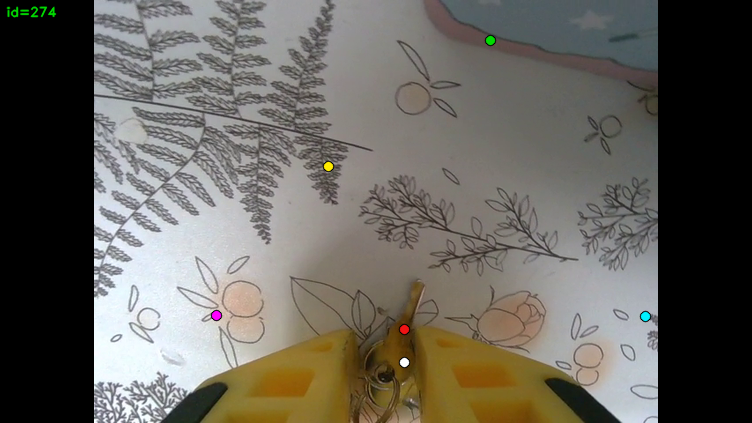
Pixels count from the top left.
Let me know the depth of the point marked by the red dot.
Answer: about 9.2 cm
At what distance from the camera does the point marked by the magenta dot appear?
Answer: about 8.9 cm
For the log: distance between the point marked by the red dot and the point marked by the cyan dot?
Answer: about 6.9 cm
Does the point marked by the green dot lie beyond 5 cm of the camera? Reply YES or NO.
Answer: YES
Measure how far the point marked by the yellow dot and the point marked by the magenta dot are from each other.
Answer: about 4.8 cm
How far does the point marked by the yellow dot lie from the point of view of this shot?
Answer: about 8.5 cm
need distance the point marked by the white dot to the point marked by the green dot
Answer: about 8.5 cm
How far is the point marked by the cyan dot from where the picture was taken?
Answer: about 9.7 cm
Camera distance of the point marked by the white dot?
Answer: about 9.2 cm
